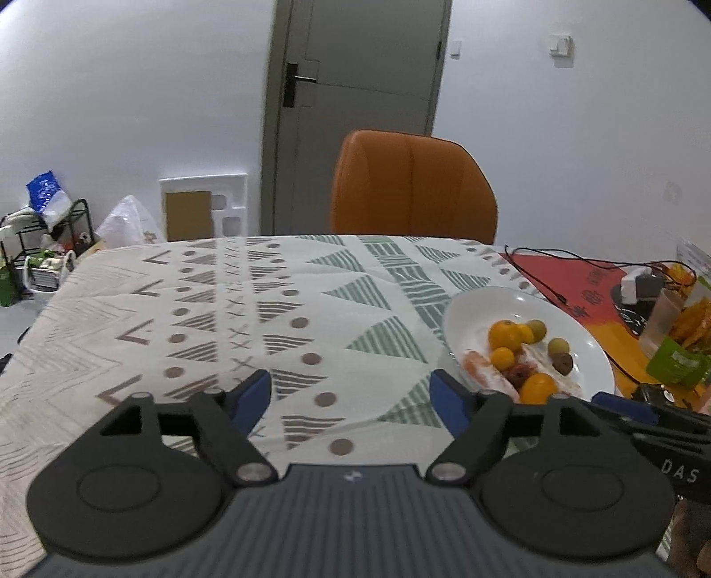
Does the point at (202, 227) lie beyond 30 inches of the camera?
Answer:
yes
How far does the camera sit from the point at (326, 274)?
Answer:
Roughly 42.1 centimeters from the viewpoint.
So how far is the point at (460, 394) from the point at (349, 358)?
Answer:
Approximately 19.5 centimeters.
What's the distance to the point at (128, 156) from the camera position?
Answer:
Depth: 126.5 centimeters.
